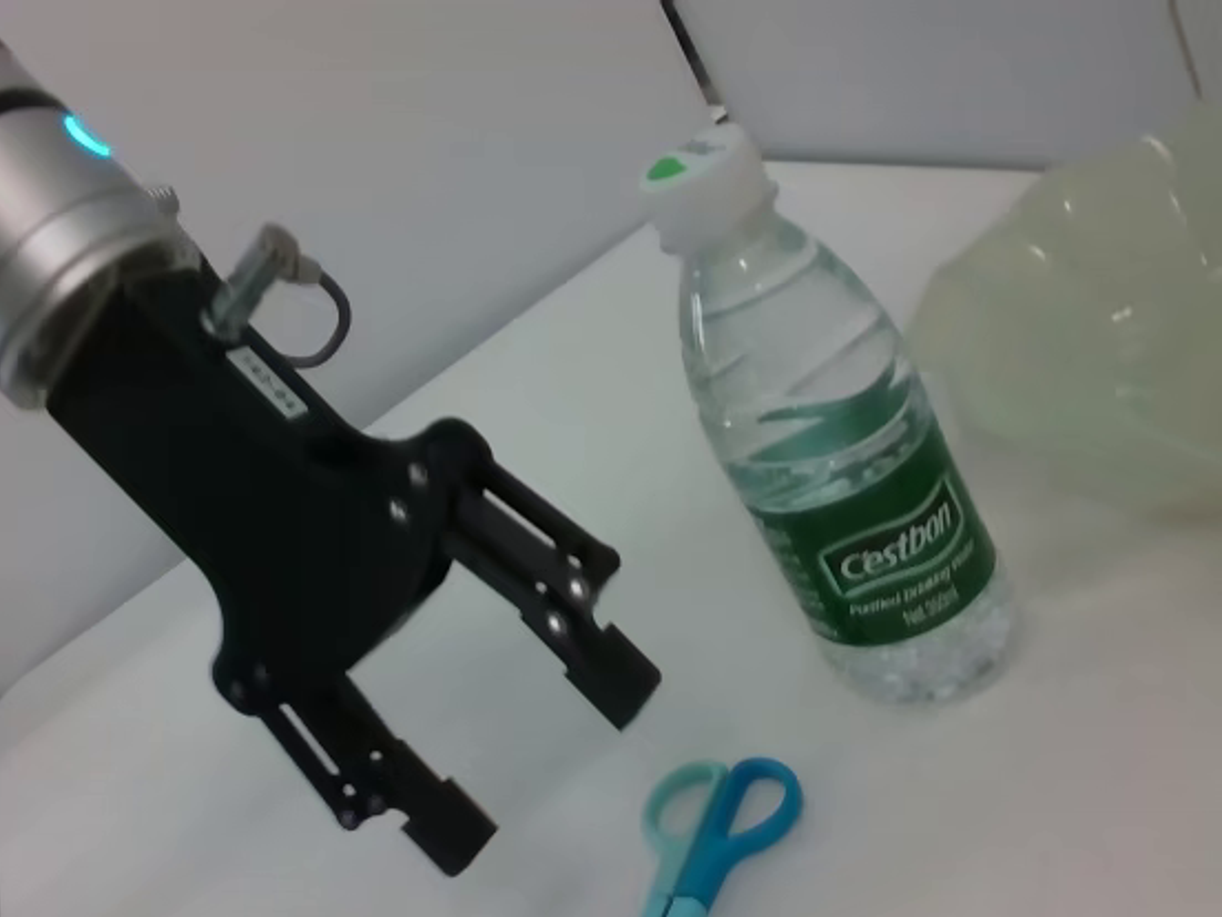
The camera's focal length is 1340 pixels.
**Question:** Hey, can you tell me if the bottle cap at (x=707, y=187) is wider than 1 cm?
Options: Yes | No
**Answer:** Yes

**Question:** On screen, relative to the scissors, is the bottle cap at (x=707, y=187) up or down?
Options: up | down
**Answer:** up

